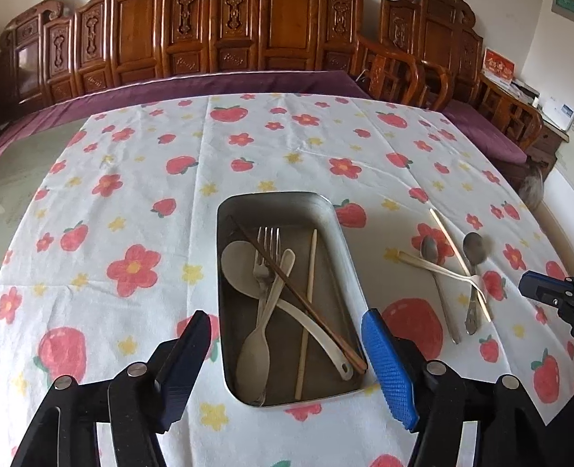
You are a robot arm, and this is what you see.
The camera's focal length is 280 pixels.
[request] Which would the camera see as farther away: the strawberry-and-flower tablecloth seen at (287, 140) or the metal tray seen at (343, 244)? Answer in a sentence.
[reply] In this photo, of the strawberry-and-flower tablecloth seen at (287, 140) and the metal tray seen at (343, 244), the more distant one is the strawberry-and-flower tablecloth.
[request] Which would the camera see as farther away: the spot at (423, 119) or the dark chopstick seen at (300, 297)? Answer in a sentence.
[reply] In this photo, of the spot at (423, 119) and the dark chopstick seen at (300, 297), the more distant one is the spot at (423, 119).
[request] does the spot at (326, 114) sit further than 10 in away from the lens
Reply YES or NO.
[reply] YES
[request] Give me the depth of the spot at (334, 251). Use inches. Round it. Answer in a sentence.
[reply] The spot at (334, 251) has a depth from the camera of 12 in.
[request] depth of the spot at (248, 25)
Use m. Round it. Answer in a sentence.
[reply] In this image, the depth of the spot at (248, 25) is roughly 0.97 m.
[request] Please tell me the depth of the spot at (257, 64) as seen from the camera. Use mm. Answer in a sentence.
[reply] The distance between the lens and the spot at (257, 64) is 1094 mm.
